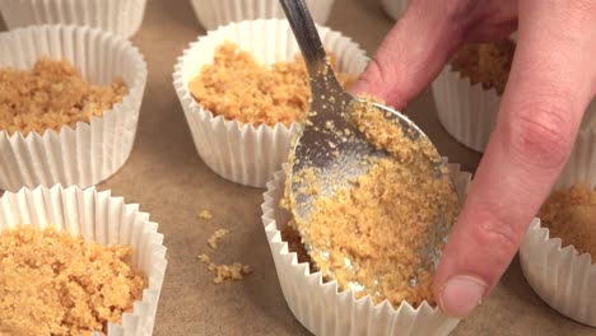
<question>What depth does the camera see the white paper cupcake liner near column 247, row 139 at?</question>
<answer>About 0.409 metres.</answer>
